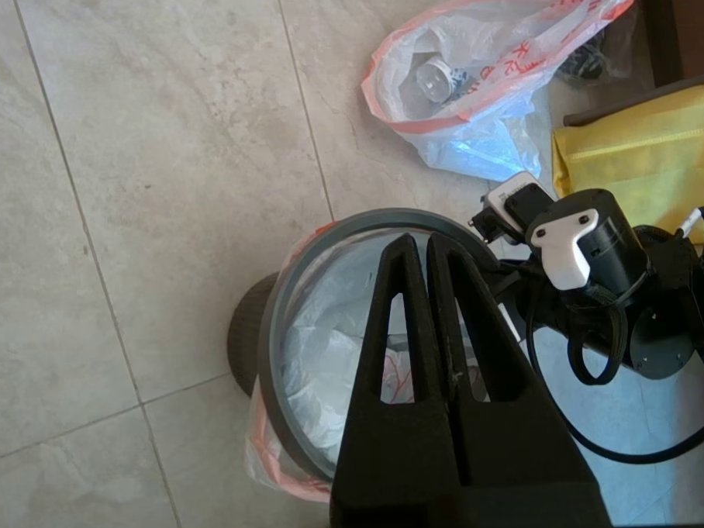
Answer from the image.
what is distance of the yellow bag to the camera 74.1 centimetres or so.
In this picture, how far from the camera is the bin at pixel (x=242, y=345)? The camera is 62.9 centimetres from the bin at pixel (x=242, y=345).
Estimate the camera's range to the point at (x=281, y=98). Roughly 71.3 centimetres from the viewpoint.
